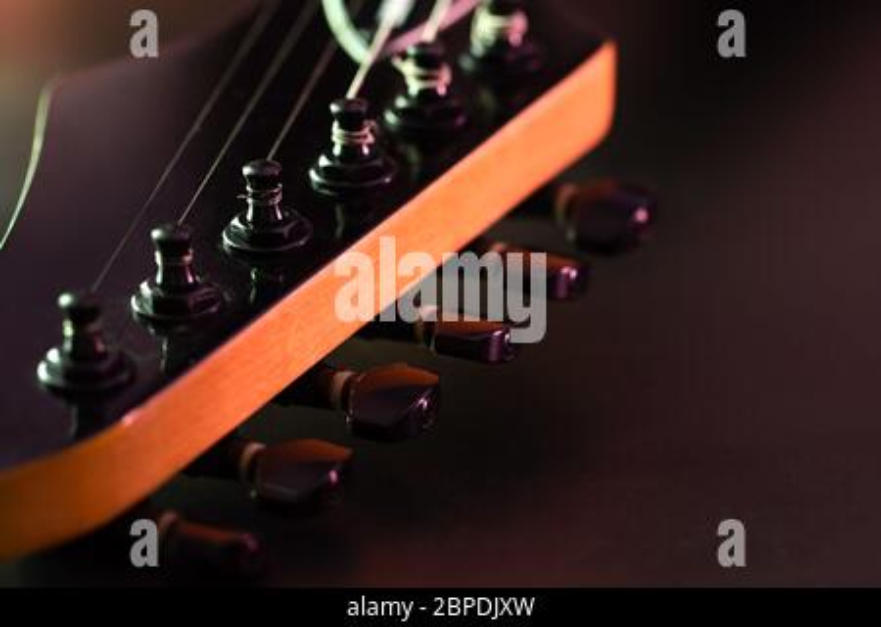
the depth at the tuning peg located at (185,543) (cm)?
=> 43.9 cm.
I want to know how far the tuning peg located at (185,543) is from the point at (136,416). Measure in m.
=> 0.023 m.
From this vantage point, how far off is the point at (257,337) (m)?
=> 0.463 m.
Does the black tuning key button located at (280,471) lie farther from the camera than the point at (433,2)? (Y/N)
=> N.
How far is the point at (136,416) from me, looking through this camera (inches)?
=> 17.2 in.
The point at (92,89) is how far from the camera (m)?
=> 0.559 m.
